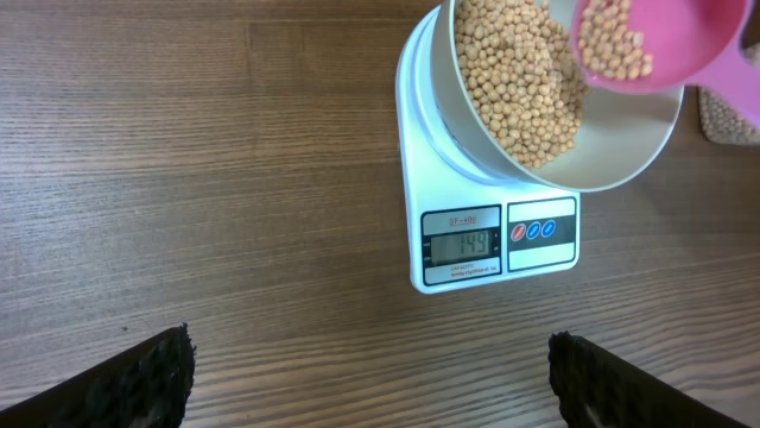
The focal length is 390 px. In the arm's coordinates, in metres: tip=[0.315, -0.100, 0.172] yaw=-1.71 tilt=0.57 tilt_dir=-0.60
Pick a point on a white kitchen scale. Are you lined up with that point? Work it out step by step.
White kitchen scale: at (492, 224)
Spot straight below the gripper: (307, 273)
Gap right in the image ≈ 0.135 m
Gap up in the image ≈ 0.037 m
Image right, in the arm's axes = (cos(yaw), sin(yaw)) = (cos(-1.71), sin(-1.71)) = (-0.139, -0.990)
Image up, in the arm's axes = (-sin(yaw), cos(yaw)) = (0.990, -0.139)
Move = gap right × image right + gap up × image up = 0.135 × (-0.139, -0.990) + 0.037 × (0.990, -0.139) = (0.018, -0.139) m
Goal = tip + move = (0.315, -0.100) + (0.018, -0.139) = (0.333, -0.239) m
Distance to move = √(0.018² + (-0.139)²) = 0.140 m
Lined up (within 0.02 m)? 0.140 ≥ 0.02, so no
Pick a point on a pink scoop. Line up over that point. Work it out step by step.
Pink scoop: at (692, 29)
Spot straight below the gripper: (307, 273)
Gap right in the image ≈ 0.170 m
Gap up in the image ≈ 0.131 m
Image right, in the arm's axes = (cos(yaw), sin(yaw)) = (cos(-1.71), sin(-1.71)) = (-0.139, -0.990)
Image up, in the arm's axes = (-sin(yaw), cos(yaw)) = (0.990, -0.139)
Move = gap right × image right + gap up × image up = 0.170 × (-0.139, -0.990) + 0.131 × (0.990, -0.139) = (0.106, -0.187) m
Goal = tip + move = (0.315, -0.100) + (0.106, -0.187) = (0.421, -0.287) m
Distance to move = √(0.106² + (-0.187)²) = 0.215 m
Lined up already (within 0.02 m)? 0.215 ≥ 0.02, so no
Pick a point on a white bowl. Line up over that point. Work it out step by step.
White bowl: at (629, 120)
Spot straight below the gripper: (307, 273)
Gap right in the image ≈ 0.207 m
Gap up in the image ≈ 0.108 m
Image right, in the arm's axes = (cos(yaw), sin(yaw)) = (cos(-1.71), sin(-1.71)) = (-0.139, -0.990)
Image up, in the arm's axes = (-sin(yaw), cos(yaw)) = (0.990, -0.139)
Move = gap right × image right + gap up × image up = 0.207 × (-0.139, -0.990) + 0.108 × (0.990, -0.139) = (0.078, -0.220) m
Goal = tip + move = (0.315, -0.100) + (0.078, -0.220) = (0.393, -0.320) m
Distance to move = √(0.078² + (-0.220)²) = 0.233 m
Lined up already (within 0.02 m)? 0.233 ≥ 0.02, so no
